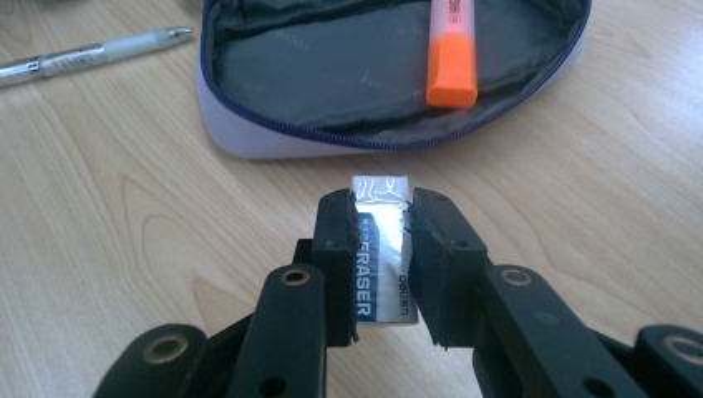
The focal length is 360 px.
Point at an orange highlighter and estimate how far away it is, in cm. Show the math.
Location: (451, 62)
Endpoints: (428, 54), (475, 54)
Size in the image = 475 - 428 = 47 px
Physical size ≈ 2.3 cm
Depth = focal length × physical size / size in the image = 360 × 2.3 / 47 = 17.6 cm
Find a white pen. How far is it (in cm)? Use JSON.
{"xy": [90, 55], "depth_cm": 21.6}
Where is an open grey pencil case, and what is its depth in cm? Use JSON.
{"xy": [373, 75], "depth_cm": 20.5}
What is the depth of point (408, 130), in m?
0.179
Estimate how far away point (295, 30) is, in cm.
22.3
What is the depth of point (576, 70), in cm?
21.7
